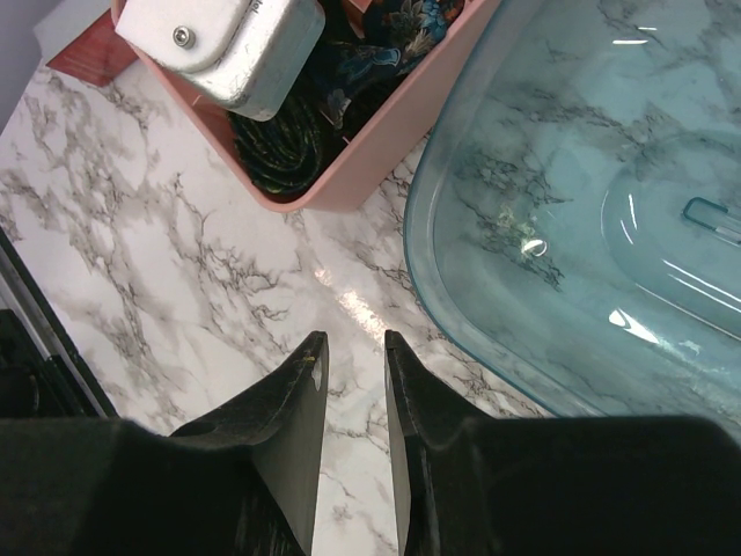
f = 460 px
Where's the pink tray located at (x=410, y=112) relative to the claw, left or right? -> Right
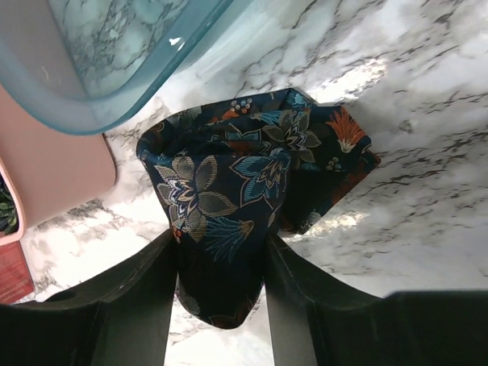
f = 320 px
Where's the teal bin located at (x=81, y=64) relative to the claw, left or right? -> Left
